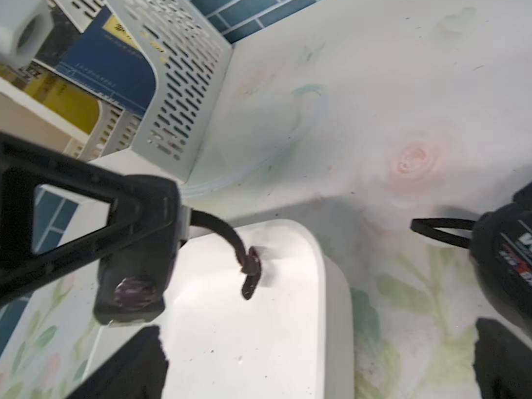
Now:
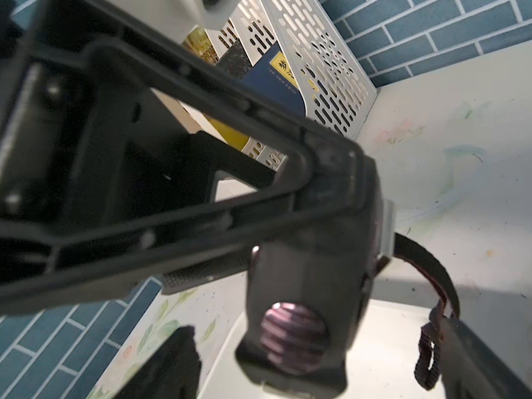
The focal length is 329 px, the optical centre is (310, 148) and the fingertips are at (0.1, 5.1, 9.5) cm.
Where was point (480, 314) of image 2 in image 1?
[323, 216]
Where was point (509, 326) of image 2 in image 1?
[344, 217]
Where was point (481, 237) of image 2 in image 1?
[323, 157]
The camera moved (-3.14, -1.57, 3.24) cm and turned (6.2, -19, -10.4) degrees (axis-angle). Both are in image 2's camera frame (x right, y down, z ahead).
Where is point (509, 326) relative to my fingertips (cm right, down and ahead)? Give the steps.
In image 1: (344, 217)
Lens distortion: small
Without the rotation = (344, 217) rotated by (-6.2, 19, 10.4) degrees = (446, 280)
Parallax in x = 446 - 509 = -63 px
Pixels from centre = 446 - 310 = 136 px
Depth = (focal length * move right - pixels from centre * move ahead) / parallax = (329 * (-3.14) - 136 * 3.24) / (-63) = (-1033.06 - 440.64) / (-63) = -1473.7 / (-63) = 23.4 cm
Right of the camera ≈ 14.2 cm
Down from the camera ≈ 11.8 cm
From the fingertips = (right, down, depth) - fingertips = (14.2, 11.8, 23.4) - (0.1, 5.1, 9.5) = (14.1, 6.7, 13.9) cm
Would the fingertips close on that exact spot? no
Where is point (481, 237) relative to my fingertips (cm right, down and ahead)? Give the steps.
In image 1: (323, 157)
Lens distortion: small
Without the rotation = (323, 157) rotated by (-6.2, 19, 10.4) degrees = (433, 208)
Parallax in x = 433 - 481 = -48 px
Pixels from centre = 433 - 310 = 123 px
Depth = (focal length * move right - pixels from centre * move ahead) / parallax = (329 * (-3.14) - 123 * 3.24) / (-48) = (-1033.06 - 398.52) / (-48) = -1431.58 / (-48) = 29.8 cm
Right of the camera ≈ 15.4 cm
Down from the camera ≈ 7.5 cm
From the fingertips = (right, down, depth) - fingertips = (15.4, 7.5, 29.8) - (0.1, 5.1, 9.5) = (15.3, 2.4, 20.3) cm
Would the fingertips close on that exact spot? no
